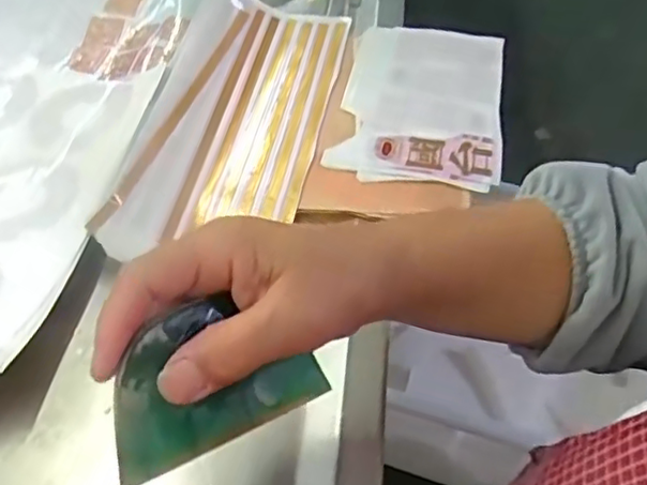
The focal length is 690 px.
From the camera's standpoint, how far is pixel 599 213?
344mm

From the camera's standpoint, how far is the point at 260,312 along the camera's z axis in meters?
0.27

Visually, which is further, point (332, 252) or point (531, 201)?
point (531, 201)

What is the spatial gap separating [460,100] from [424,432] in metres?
0.57

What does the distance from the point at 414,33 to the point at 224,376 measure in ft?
1.46

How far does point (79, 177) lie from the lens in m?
0.49

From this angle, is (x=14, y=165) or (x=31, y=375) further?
(x=14, y=165)

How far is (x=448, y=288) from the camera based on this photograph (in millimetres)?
320

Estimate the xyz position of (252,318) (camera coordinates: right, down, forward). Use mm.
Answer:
(-28, 29, 265)

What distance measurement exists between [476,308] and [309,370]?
0.289 feet

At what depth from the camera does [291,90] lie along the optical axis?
562mm

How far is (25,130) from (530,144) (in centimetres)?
138.3

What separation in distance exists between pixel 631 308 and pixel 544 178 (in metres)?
0.08

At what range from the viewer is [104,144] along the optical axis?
0.50m

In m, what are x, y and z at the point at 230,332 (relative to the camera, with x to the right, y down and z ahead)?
(-0.036, 0.035, 0.263)

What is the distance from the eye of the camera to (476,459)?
980mm

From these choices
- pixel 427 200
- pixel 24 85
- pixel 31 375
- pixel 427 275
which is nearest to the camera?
pixel 427 275

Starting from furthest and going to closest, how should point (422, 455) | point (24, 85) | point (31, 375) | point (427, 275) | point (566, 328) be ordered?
point (422, 455), point (24, 85), point (31, 375), point (566, 328), point (427, 275)

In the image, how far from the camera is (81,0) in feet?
2.09

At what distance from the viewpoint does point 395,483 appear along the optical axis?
106.7 cm

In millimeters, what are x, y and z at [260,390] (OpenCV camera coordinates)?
(-26, 62, 286)

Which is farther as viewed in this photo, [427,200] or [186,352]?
[427,200]

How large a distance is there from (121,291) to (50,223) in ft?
0.74
